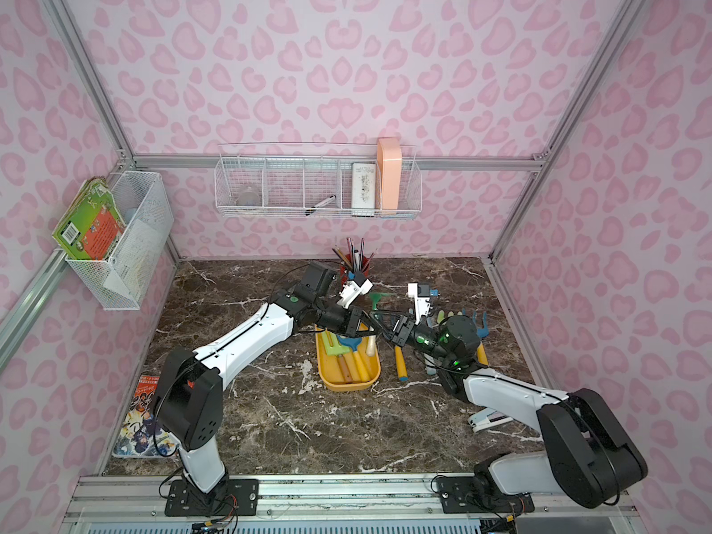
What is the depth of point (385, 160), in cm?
83.3
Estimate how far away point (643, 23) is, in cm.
70.3
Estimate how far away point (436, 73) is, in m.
0.825
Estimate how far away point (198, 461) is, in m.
0.559
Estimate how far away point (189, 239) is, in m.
1.212
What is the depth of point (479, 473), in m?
0.680
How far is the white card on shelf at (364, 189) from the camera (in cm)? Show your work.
Real size ≈ 15.1 cm
Edges: (364, 163), (364, 215)
Size in pixels = 215 − 163 = 52 px
Focal length ≈ 330 px
Distance = focal length × real size ÷ size in pixels = 330 × 15.1 ÷ 52 = 95.8 cm
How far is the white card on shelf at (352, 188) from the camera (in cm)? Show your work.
Real size ≈ 14.6 cm
Edges: (352, 163), (352, 214)
Size in pixels = 214 − 163 = 51 px
Distance = focal length × real size ÷ size in pixels = 330 × 14.6 ÷ 51 = 94.5 cm
